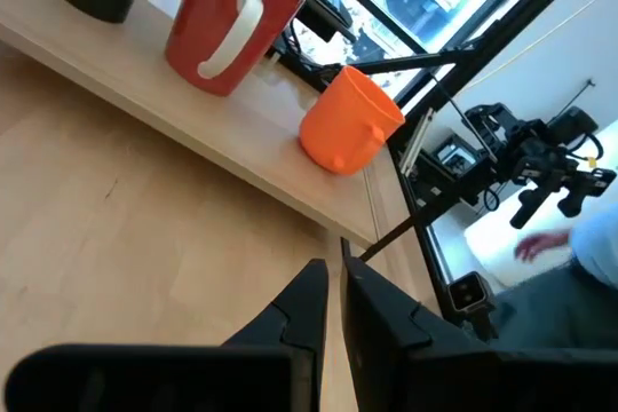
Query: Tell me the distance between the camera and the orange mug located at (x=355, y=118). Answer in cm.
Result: 38.6
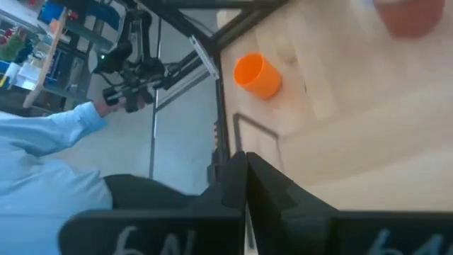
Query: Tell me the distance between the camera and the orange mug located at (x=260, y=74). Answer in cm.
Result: 49.8
